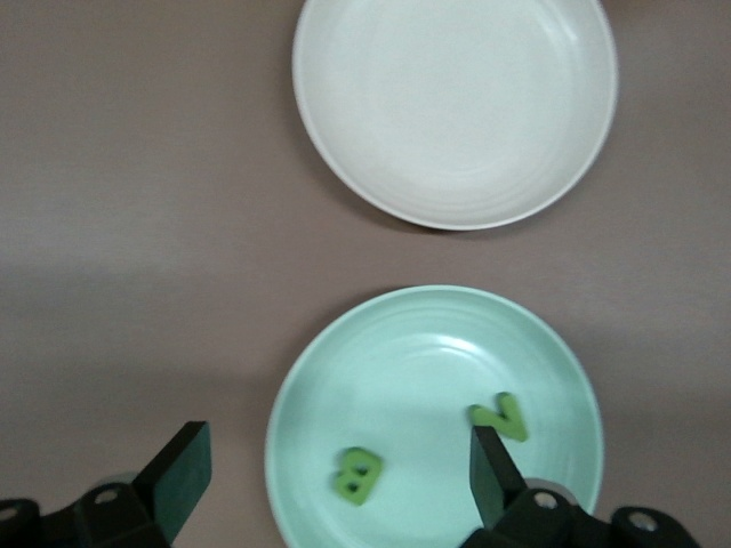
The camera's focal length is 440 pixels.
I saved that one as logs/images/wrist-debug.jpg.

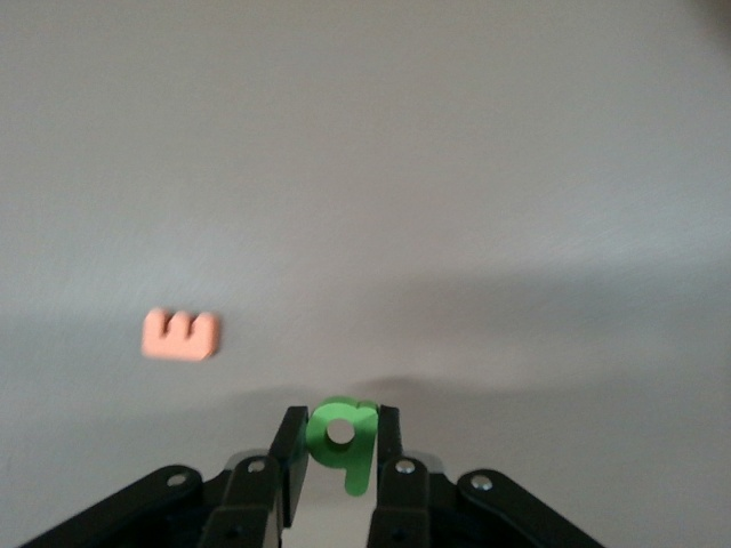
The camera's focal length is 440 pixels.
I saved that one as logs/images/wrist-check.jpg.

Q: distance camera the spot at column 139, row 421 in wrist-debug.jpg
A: roughly 0.27 metres
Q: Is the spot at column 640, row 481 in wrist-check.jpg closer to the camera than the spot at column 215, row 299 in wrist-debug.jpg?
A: yes
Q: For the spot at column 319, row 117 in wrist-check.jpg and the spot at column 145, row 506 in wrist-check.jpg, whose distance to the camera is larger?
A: the spot at column 319, row 117 in wrist-check.jpg
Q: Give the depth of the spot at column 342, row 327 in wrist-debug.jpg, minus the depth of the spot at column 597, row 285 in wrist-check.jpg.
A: 0.04 metres
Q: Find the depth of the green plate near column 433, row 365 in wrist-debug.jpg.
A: roughly 0.28 metres
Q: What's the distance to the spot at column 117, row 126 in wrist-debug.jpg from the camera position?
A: roughly 0.28 metres
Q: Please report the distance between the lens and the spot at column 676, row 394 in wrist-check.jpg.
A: roughly 0.21 metres
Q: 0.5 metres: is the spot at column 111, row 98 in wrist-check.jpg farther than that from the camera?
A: no
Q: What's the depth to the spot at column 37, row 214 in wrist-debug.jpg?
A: roughly 0.27 metres
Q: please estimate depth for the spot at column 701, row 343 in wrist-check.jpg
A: roughly 0.21 metres
